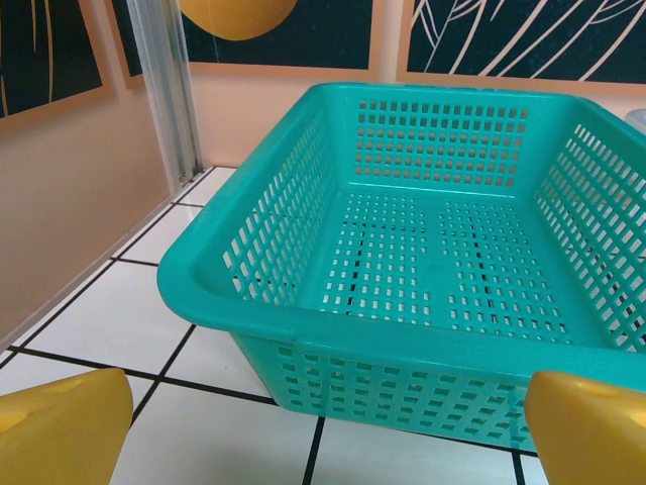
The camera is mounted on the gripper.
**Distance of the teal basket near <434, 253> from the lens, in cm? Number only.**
33.4

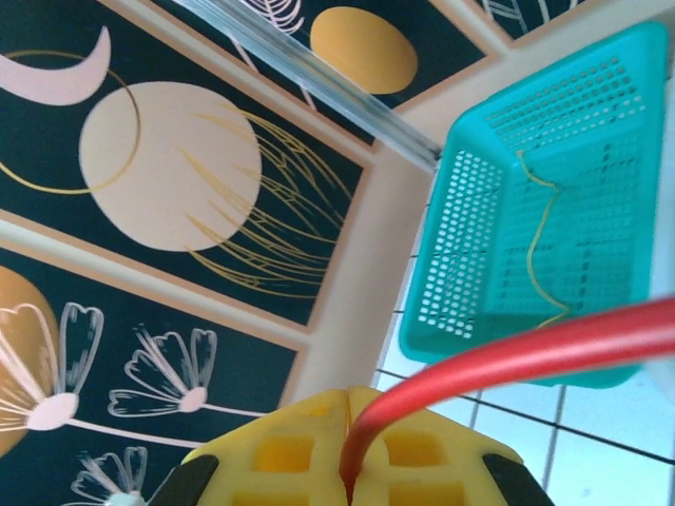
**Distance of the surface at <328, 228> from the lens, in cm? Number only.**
72.9

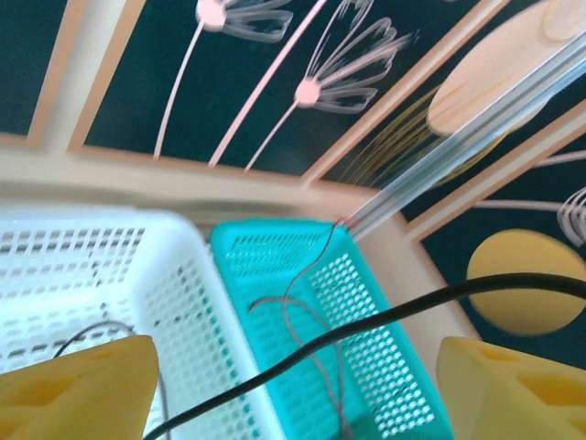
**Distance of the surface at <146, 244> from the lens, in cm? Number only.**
36.2

